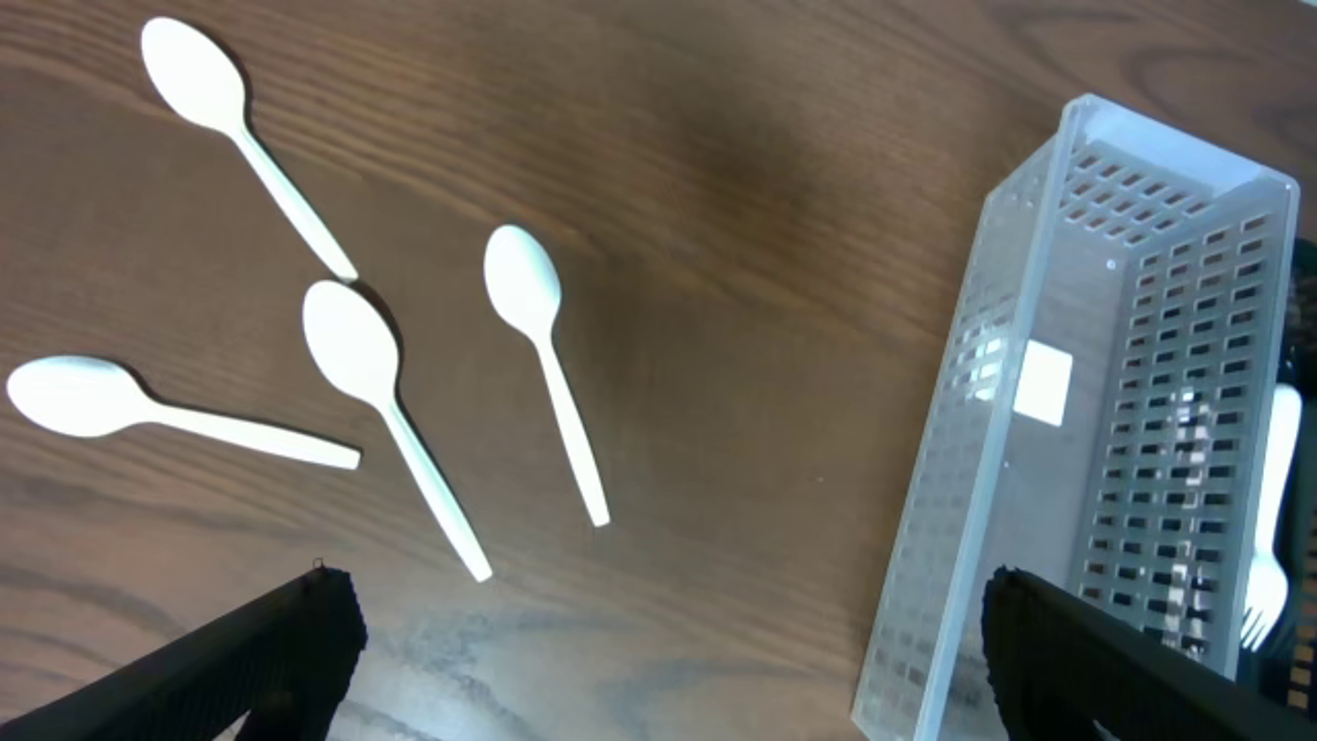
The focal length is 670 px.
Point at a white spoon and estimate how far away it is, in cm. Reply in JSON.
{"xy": [523, 287], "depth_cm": 35.8}
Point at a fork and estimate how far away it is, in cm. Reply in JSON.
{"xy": [1268, 585], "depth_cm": 37.2}
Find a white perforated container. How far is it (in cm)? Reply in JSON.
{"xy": [1091, 490], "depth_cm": 37.8}
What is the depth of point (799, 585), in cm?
35.4
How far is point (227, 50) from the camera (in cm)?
36.3
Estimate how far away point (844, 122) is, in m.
0.41
